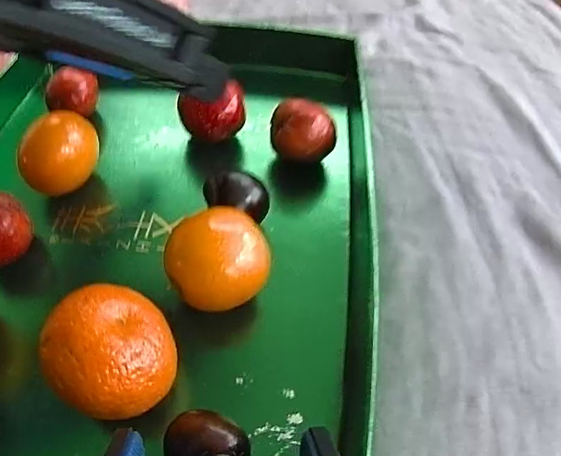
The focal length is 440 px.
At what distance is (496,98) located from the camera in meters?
0.28

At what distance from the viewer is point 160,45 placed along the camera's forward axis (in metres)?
0.11

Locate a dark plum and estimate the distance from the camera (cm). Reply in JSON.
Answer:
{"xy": [207, 453], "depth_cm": 11.1}

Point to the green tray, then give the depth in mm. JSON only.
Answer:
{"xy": [367, 288], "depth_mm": 150}

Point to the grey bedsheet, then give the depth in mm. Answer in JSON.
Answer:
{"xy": [557, 245], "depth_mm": 190}

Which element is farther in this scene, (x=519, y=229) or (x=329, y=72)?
(x=329, y=72)

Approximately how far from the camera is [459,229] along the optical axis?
19.6 centimetres

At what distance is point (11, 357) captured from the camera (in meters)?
0.15

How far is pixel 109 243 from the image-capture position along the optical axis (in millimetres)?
185

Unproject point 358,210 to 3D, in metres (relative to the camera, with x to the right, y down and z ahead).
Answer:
(0.034, -0.008, 0.191)

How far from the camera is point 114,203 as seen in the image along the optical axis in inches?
7.87

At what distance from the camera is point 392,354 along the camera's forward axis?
0.16 metres

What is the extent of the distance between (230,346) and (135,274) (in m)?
0.05

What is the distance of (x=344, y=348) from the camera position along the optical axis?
0.528 feet

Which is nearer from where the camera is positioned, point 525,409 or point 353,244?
point 525,409

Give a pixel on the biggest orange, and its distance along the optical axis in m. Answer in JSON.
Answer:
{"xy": [109, 350], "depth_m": 0.116}

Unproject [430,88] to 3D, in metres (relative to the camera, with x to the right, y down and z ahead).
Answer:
(0.102, -0.097, 0.278)

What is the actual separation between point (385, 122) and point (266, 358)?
16.0cm

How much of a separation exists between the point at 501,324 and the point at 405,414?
5.9 cm

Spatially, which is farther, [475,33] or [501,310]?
[475,33]

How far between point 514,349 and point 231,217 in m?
0.12
